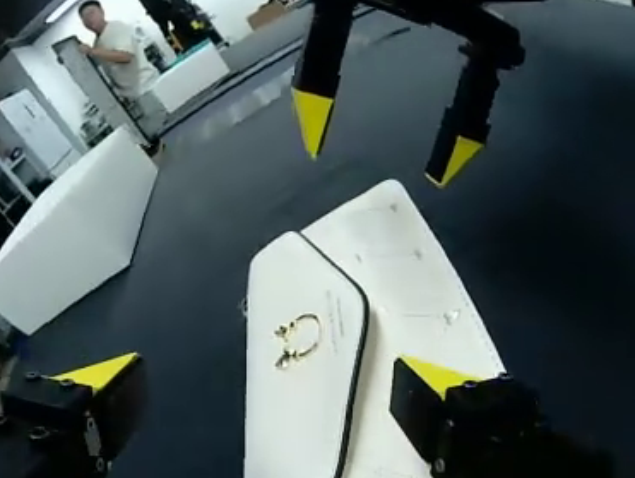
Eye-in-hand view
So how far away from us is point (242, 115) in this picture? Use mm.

793 mm.

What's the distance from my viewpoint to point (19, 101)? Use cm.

336.5 cm.

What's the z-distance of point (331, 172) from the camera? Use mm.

431 mm.

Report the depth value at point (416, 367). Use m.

0.099 m.

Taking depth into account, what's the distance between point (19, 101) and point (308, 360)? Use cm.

539.3 cm.

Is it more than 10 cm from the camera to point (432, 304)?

Yes.

